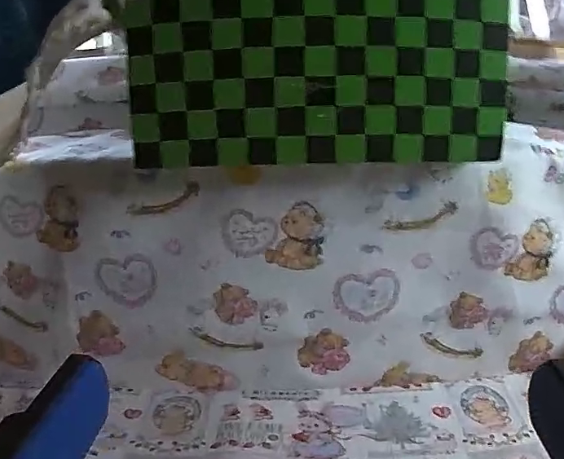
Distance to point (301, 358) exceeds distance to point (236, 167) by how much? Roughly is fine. Just about 4cm.
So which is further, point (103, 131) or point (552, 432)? Point (103, 131), it's more distant.
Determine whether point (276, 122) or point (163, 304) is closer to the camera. point (276, 122)
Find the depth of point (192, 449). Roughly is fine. That's 23cm.
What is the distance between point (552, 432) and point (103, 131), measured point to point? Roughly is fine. About 31cm, straight-line.
